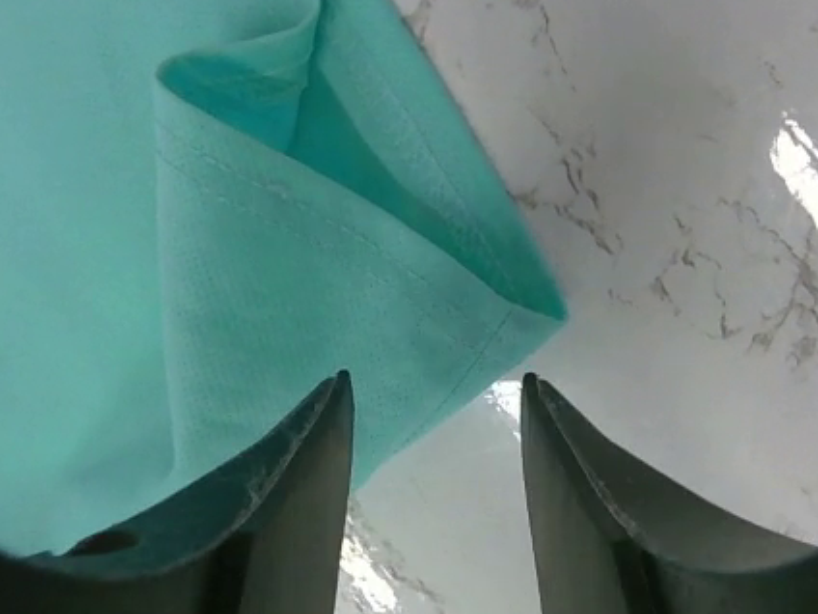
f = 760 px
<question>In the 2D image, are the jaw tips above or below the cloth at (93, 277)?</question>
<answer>below</answer>
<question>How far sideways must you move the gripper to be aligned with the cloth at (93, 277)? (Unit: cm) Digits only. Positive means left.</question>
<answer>9.4</answer>
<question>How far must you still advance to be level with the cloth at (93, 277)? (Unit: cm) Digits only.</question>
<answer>5.6</answer>
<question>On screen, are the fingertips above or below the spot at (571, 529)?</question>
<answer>above</answer>
